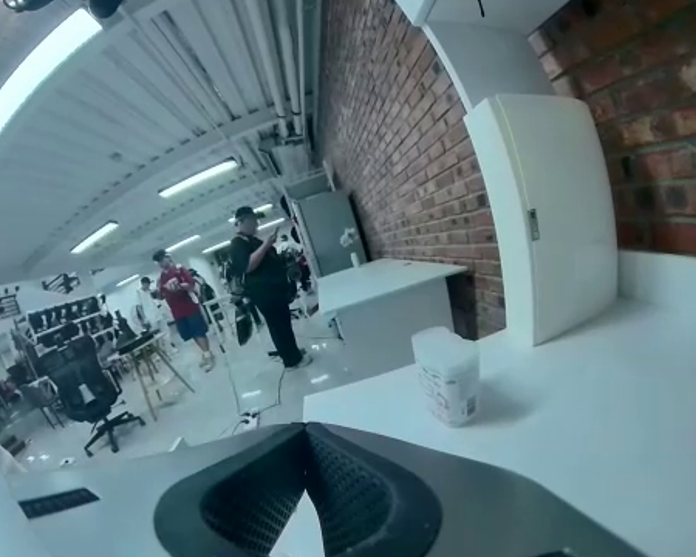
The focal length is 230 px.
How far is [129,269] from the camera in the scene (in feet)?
10.03

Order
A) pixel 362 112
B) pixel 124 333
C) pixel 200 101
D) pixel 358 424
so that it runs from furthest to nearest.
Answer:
pixel 124 333 > pixel 200 101 > pixel 362 112 > pixel 358 424

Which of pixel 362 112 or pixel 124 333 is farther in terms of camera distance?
pixel 124 333

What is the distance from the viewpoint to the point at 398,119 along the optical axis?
1.03 metres

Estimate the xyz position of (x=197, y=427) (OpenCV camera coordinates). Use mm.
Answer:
(-1136, 1137, 1340)

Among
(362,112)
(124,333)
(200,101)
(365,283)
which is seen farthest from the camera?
(124,333)

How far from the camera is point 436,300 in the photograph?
3.011ft

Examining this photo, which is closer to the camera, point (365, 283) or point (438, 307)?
point (438, 307)

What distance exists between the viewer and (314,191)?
114.29 inches

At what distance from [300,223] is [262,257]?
2.048ft

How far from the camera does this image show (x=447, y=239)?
1.02 m

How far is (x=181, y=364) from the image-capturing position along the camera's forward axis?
109.07 inches

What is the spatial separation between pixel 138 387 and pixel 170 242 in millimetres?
2382

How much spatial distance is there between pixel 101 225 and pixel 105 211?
344 millimetres

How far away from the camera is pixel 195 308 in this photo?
2.47 metres

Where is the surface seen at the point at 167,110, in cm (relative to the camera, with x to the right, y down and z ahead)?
(-170.8, -175.5, 168.5)

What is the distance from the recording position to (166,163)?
91.10 inches

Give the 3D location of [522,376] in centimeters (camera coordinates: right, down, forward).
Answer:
(21.1, 11.0, 23.6)

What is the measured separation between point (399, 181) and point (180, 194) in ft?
11.27

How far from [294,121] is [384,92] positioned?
71.79 inches

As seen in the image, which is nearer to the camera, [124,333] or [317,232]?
[317,232]

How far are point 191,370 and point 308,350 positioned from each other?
69.99 inches

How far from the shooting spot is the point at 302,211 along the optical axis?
7.403 ft
